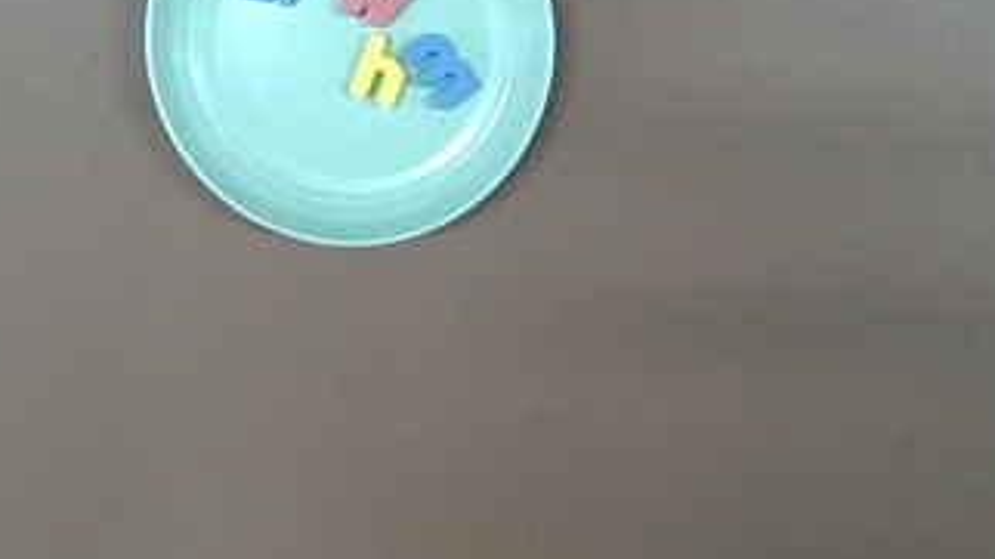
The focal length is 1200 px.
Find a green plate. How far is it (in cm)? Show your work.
Location: (254, 41)
Edges: (146, 40), (554, 40)
Size in the image = 554 - 146 = 408 px
Actual size ≈ 19.9 cm
Distance = focal length × actual size / size in the image = 1200 × 19.9 / 408 = 58.5 cm
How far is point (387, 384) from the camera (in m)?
0.651
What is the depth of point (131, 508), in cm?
66.1
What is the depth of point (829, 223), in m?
0.640
